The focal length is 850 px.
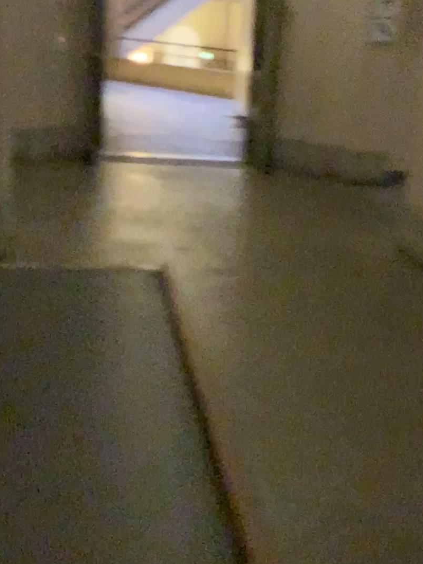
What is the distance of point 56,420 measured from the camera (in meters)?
2.71

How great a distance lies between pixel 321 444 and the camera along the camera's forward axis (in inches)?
123

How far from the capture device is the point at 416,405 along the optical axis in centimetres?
349

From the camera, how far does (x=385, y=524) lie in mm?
2645

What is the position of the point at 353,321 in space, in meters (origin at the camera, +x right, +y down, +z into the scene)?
(0.75, 0.21, 4.44)

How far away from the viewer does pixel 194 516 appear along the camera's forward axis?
83.6 inches

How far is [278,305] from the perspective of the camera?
15.1 ft

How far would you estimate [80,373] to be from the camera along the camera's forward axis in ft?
10.4

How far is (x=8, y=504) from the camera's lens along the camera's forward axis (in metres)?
2.17

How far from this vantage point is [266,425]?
3.26m

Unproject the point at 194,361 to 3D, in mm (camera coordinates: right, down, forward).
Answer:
(-67, 333, 3618)
